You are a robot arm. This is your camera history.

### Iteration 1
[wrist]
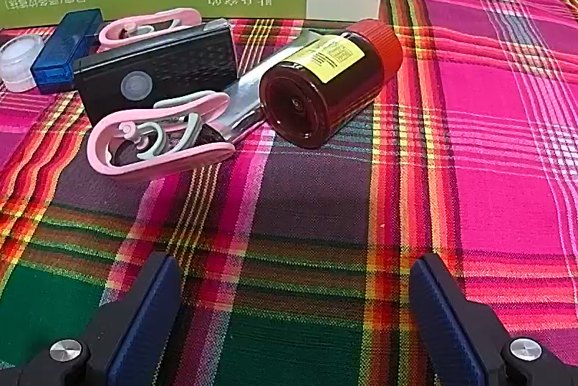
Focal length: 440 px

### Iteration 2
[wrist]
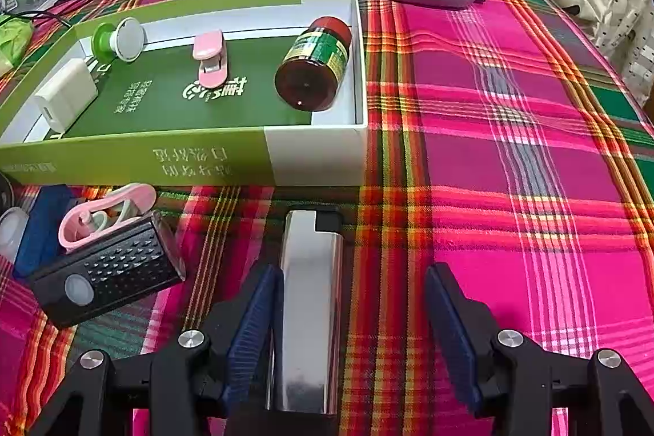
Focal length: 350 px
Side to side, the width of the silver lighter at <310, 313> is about 1.9 centimetres.
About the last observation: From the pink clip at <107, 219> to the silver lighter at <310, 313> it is 9.4 centimetres.
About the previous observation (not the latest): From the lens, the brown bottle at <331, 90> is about 14.0 centimetres away.
